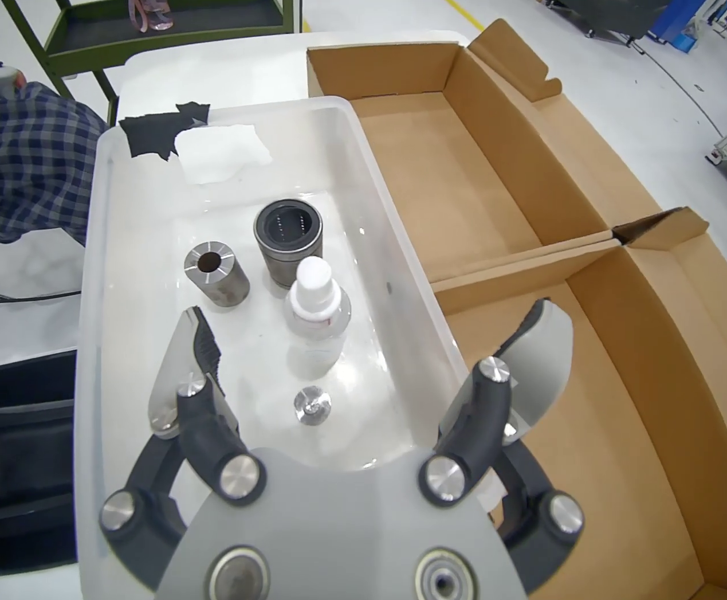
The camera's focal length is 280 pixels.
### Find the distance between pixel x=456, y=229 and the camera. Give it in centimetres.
30.5

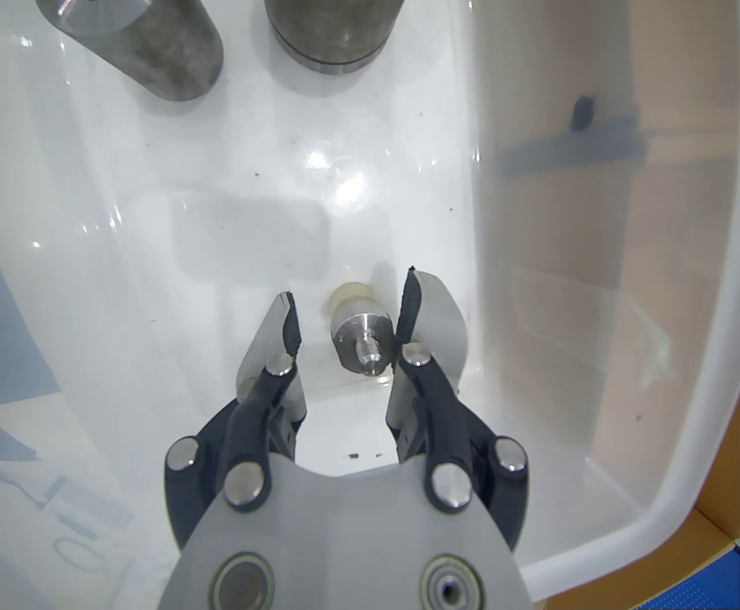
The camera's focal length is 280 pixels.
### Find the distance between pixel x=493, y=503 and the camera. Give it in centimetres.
5.9

